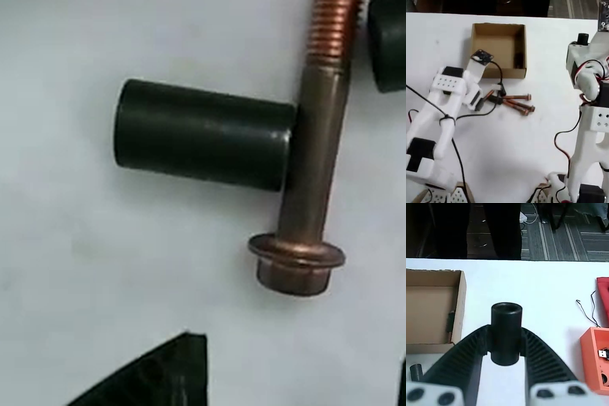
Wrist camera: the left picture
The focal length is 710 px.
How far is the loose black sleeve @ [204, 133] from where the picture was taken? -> 14.2 centimeters
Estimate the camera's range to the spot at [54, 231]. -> 16.7 centimeters
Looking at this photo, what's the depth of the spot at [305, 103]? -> 14.6 centimeters
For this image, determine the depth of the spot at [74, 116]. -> 16.1 centimeters
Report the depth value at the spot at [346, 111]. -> 15.3 centimeters
